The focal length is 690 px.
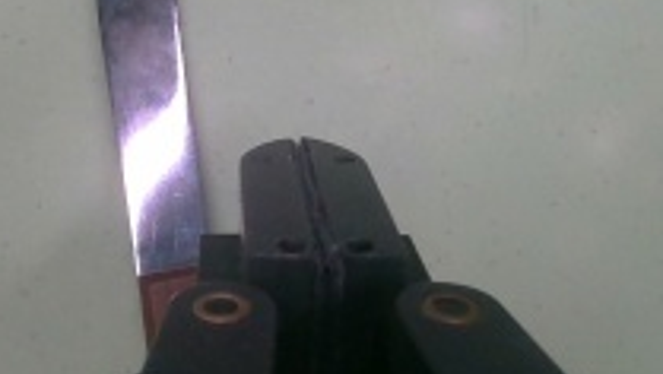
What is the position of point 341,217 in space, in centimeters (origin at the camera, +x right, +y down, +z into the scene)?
(0.1, 0.3, 8.2)

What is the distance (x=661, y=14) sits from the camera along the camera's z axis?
15.1 cm

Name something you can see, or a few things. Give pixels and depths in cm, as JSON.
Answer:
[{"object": "serrated blade", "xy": [147, 80], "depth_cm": 12.6}]

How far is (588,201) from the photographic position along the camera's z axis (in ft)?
0.447

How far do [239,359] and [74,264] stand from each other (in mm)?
66

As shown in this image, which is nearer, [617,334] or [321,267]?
[321,267]

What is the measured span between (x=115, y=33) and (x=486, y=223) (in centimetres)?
7.8

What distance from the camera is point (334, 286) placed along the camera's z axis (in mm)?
75

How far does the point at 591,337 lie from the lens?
129 mm

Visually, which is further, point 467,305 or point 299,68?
point 299,68

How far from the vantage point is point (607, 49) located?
146 millimetres

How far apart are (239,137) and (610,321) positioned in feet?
0.241

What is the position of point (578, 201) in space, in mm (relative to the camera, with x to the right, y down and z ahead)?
(45, 2, 136)

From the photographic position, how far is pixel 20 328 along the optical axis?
111mm

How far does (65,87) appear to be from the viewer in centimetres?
12.3

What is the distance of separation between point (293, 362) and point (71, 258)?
0.187ft

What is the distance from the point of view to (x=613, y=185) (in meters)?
0.138

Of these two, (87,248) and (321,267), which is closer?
(321,267)
